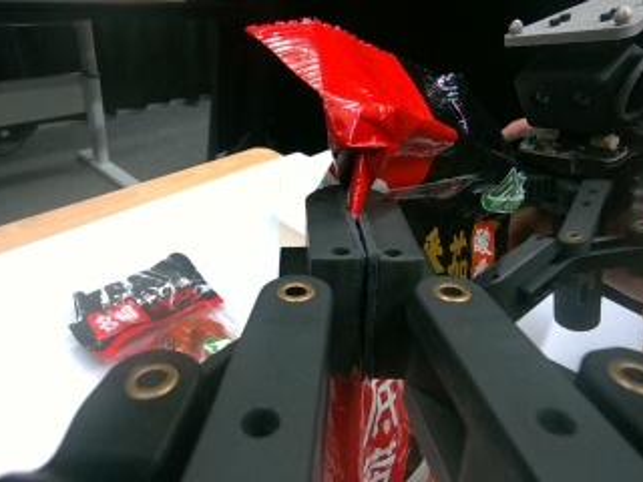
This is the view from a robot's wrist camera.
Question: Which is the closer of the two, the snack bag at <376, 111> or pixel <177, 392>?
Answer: Pixel <177, 392>

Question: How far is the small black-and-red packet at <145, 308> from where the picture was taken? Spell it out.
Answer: Thirty-six centimetres

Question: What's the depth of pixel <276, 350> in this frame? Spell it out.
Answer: Six centimetres

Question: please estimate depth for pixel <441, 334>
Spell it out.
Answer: Seven centimetres

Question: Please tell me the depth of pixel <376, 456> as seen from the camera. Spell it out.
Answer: Twelve centimetres

